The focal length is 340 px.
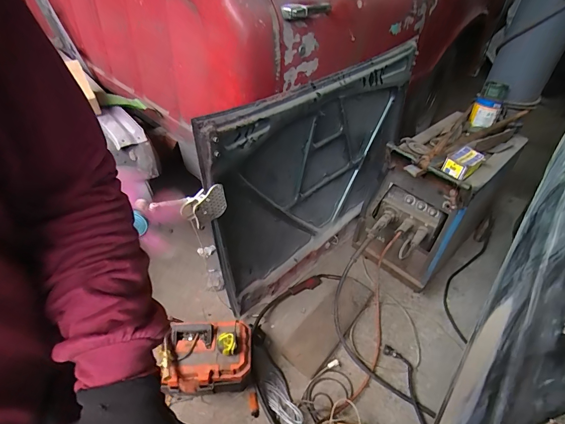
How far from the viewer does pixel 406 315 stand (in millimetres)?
1537

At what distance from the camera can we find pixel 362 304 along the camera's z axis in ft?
5.04

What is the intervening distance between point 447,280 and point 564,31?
1165 millimetres

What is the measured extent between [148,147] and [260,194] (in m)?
0.42

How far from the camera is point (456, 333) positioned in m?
1.45

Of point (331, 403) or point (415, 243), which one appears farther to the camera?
point (415, 243)

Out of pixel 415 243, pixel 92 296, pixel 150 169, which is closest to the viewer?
pixel 92 296

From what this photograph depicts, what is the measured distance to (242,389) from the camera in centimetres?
126.0

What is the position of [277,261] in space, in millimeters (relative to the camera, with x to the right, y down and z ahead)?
(-23, 214, 1492)

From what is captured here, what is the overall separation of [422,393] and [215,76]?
133.7 cm

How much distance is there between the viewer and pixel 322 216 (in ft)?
5.34

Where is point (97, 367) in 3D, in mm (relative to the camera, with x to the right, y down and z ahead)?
(-142, 119, 263)

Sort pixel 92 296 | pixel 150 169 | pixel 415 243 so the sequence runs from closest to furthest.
1. pixel 92 296
2. pixel 150 169
3. pixel 415 243

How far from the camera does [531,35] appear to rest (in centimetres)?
141.5

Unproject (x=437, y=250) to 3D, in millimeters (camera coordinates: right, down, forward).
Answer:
(619, 152, 1376)

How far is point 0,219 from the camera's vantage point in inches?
9.81

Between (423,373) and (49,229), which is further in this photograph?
(423,373)

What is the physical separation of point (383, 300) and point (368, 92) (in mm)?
920

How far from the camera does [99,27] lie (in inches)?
54.86

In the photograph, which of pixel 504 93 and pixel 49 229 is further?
pixel 504 93

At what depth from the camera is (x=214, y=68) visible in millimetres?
1078

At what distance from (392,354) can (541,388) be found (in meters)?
1.13

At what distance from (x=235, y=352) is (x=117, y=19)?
1311 millimetres
